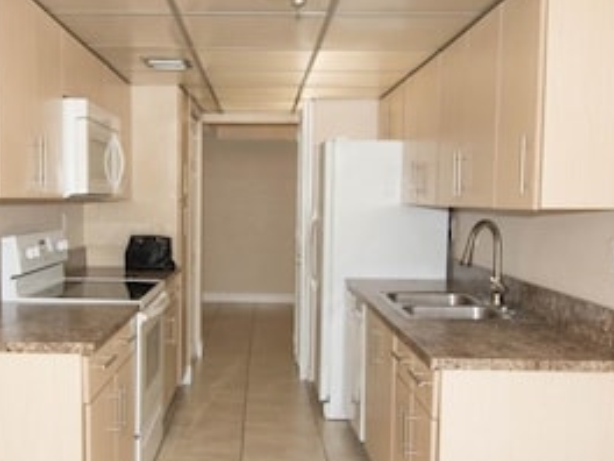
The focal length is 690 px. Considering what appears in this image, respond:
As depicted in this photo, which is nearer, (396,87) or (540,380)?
(540,380)

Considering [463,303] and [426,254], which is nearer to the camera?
[463,303]

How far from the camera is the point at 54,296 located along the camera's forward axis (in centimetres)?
325

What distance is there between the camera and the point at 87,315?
2714 mm

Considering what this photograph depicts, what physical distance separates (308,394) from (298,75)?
226 cm

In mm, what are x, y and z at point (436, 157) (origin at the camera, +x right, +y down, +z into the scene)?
(626, -359, 3542)

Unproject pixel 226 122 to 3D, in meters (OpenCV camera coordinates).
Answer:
(-0.78, -1.01, 6.46)

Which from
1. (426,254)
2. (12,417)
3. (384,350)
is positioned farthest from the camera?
(426,254)

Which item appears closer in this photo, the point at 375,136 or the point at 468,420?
the point at 468,420

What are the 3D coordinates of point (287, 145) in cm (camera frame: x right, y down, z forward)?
(-31, -116, 959)

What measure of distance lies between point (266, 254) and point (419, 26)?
6.69m

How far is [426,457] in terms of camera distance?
230 centimetres

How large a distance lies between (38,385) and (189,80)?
284cm

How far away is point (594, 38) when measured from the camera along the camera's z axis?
2336mm

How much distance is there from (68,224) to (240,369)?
2023 mm

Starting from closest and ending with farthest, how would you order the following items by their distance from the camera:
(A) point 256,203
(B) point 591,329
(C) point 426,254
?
(B) point 591,329 → (C) point 426,254 → (A) point 256,203

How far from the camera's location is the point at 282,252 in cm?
954

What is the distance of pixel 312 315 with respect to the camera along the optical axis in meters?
5.10

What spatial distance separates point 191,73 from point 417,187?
1564mm

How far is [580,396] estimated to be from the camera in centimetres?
225

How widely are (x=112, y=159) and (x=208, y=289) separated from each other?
6.14 m

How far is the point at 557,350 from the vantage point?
237 centimetres

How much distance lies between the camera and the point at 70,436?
2166mm
